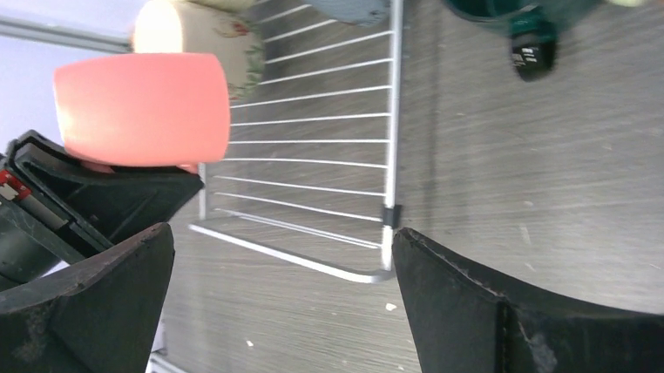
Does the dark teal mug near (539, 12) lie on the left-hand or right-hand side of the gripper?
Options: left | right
right

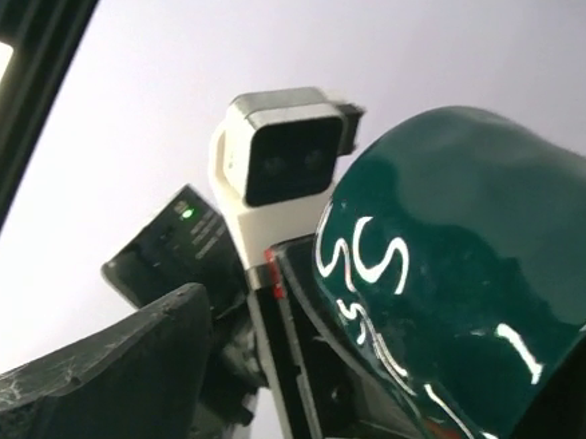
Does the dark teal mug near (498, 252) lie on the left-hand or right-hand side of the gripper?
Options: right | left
right

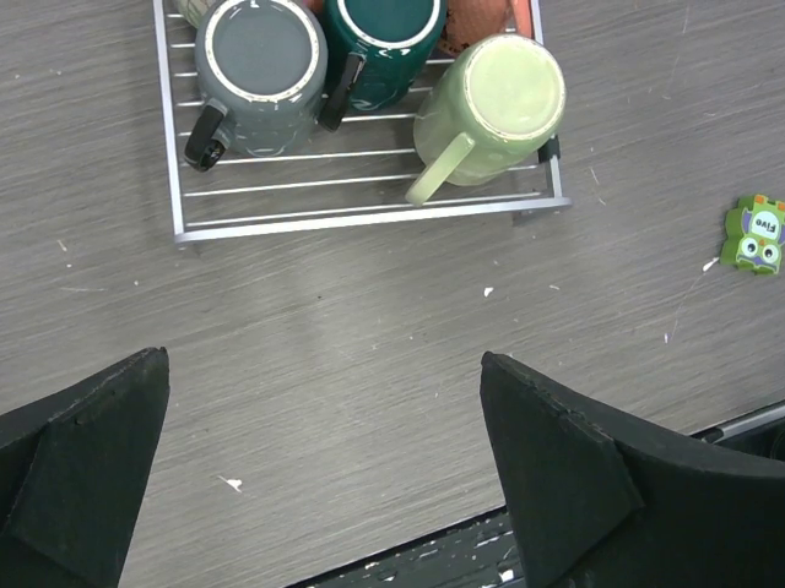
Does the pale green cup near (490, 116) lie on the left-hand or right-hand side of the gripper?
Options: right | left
right

